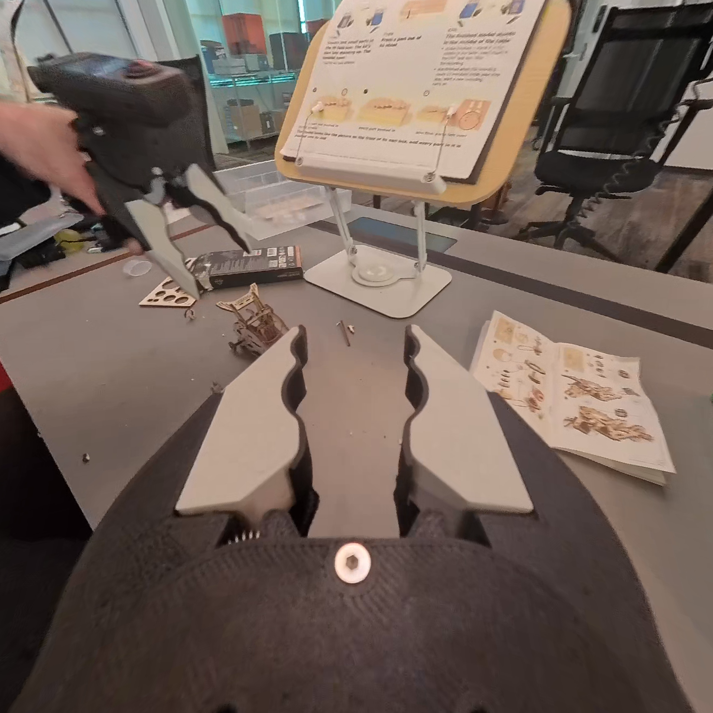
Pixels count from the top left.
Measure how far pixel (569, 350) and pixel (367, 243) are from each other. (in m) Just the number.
0.425
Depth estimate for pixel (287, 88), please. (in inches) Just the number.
185.5
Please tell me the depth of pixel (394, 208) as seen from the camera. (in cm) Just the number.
267.9
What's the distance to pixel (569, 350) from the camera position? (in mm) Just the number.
373
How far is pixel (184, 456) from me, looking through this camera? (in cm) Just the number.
7.1
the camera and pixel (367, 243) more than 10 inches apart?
yes
